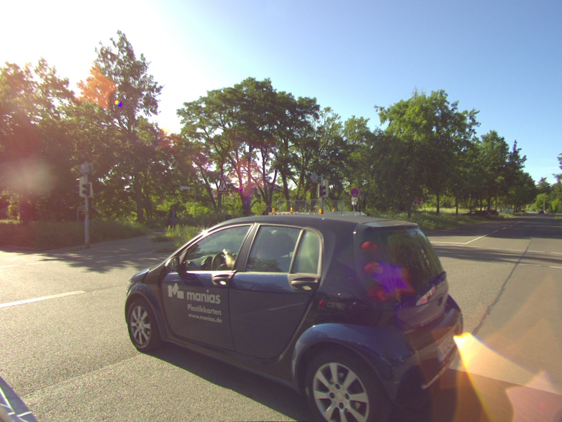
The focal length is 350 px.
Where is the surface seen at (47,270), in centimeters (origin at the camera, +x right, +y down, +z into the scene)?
(-613, 153, 909)

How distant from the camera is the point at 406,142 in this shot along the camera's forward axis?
1080 inches

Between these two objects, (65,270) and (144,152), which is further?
(144,152)

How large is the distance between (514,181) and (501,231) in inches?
1838

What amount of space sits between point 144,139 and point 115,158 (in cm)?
363

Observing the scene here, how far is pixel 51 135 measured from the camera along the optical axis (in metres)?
21.8

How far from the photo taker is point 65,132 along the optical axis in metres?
22.9

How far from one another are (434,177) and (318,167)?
12.9 metres

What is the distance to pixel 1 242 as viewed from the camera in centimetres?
1740

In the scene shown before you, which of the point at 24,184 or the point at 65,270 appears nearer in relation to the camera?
the point at 65,270

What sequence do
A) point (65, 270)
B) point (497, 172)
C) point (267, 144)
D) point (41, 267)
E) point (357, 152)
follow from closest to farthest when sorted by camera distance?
point (65, 270), point (41, 267), point (267, 144), point (357, 152), point (497, 172)

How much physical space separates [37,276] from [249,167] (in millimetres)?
31396

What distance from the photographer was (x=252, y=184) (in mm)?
42394

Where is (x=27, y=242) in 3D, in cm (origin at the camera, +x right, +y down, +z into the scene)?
(-1177, 142, 1602)

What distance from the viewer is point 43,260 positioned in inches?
443

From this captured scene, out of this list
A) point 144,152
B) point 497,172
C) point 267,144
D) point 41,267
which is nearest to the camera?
point 41,267

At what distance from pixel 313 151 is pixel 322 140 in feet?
10.4

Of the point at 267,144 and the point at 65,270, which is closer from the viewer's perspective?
the point at 65,270

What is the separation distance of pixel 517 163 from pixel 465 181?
112 ft

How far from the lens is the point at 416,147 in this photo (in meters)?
27.2

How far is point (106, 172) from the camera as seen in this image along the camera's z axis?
1107 inches

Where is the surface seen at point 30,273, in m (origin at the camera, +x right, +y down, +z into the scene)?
(-6.26, 1.51, 8.63)

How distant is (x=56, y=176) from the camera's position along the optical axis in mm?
21335
